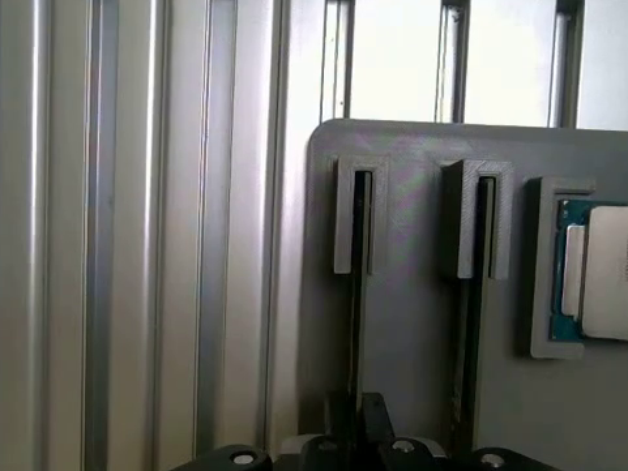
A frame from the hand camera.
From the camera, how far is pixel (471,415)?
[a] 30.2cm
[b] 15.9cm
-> b
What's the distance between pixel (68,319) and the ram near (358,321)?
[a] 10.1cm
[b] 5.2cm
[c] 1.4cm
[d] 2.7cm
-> a
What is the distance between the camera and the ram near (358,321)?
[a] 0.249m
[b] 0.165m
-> b
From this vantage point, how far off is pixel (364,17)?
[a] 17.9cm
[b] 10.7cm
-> a
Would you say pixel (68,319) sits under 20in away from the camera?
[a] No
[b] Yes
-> b
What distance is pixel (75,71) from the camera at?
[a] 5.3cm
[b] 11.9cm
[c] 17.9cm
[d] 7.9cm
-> c
